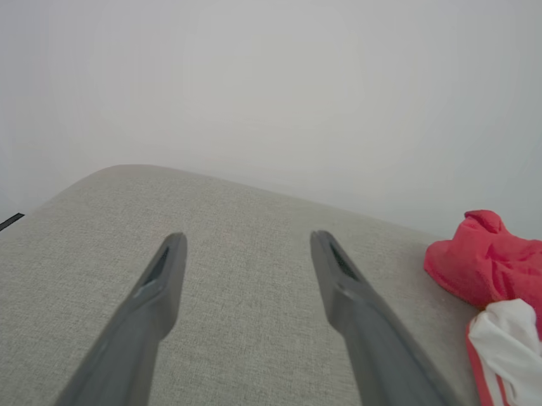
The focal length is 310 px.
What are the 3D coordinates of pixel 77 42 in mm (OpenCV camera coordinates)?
(-354, -294, 528)

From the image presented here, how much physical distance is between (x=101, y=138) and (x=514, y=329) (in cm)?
69.5

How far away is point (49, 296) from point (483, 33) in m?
0.65

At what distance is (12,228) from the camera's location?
0.954 ft

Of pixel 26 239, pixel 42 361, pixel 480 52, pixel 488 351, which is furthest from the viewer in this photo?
pixel 480 52

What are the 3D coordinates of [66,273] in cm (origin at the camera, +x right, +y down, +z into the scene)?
(-17.5, 6.1, 25.4)

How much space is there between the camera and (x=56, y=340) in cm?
20.5

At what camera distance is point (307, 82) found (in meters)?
0.53

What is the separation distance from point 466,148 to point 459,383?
0.46 metres

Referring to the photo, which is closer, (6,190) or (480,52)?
(480,52)

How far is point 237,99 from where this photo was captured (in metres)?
0.55

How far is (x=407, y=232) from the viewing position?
0.43m

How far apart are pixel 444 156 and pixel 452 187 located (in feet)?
0.23

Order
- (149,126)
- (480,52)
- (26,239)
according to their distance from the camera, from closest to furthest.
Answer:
(26,239) → (480,52) → (149,126)

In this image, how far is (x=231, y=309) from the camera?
0.848 ft

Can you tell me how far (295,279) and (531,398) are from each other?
7.29 inches

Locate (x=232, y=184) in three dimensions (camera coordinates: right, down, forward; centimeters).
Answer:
(-5.7, -2.7, 45.3)

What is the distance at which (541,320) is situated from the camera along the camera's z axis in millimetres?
250

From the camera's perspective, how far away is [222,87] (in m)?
0.54

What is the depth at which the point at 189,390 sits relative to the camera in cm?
20.2

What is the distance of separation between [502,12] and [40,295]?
0.68m

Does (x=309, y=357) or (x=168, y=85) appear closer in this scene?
(x=309, y=357)

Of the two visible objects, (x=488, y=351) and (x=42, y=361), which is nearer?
(x=42, y=361)
